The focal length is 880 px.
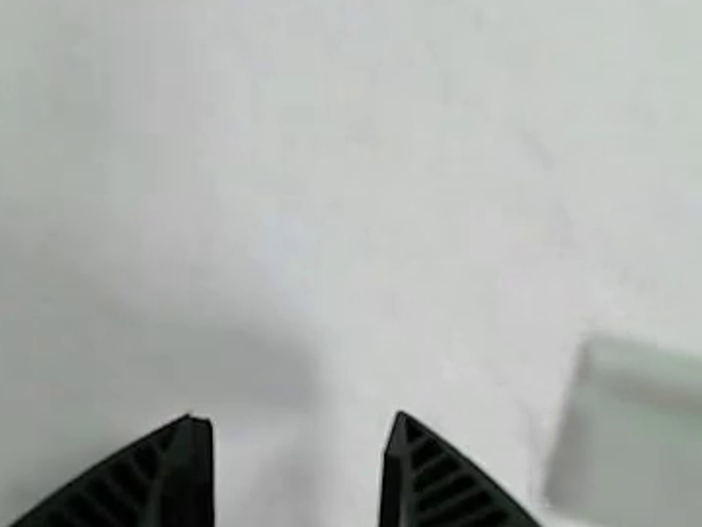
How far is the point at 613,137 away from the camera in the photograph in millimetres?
145

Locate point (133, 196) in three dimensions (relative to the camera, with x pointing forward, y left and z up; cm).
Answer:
(13.3, 3.3, 1.0)

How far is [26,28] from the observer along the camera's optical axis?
0.128 meters

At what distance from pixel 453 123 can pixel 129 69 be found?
0.164ft

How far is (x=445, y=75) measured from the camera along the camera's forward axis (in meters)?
0.140

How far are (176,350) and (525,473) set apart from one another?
60 millimetres

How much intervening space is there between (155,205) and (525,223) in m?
0.058

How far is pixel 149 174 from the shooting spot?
13.3 cm

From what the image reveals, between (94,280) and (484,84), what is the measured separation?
0.067 metres

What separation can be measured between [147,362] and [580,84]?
8.0 cm

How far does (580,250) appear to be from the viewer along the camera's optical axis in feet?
0.473

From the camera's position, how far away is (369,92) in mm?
138

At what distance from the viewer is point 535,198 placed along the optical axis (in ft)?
0.470

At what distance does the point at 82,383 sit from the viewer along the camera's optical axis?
13.3 cm

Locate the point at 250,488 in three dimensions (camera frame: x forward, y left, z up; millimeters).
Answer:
(138, 16, -36)

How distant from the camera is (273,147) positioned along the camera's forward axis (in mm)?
136

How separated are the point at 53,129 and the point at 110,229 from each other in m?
0.017

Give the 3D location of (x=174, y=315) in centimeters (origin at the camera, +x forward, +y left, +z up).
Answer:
(13.5, 2.7, -0.8)
